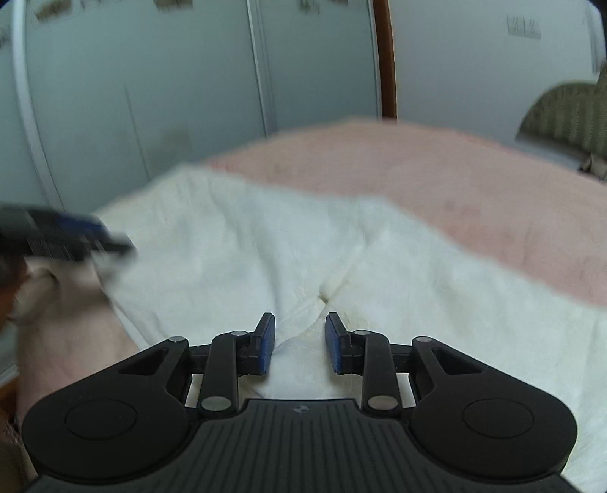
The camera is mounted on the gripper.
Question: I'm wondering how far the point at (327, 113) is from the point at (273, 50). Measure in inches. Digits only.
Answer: 15.6

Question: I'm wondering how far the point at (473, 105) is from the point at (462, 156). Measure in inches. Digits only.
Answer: 40.3

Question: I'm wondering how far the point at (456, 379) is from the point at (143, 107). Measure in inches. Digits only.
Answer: 34.7

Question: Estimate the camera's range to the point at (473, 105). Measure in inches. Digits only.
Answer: 42.4

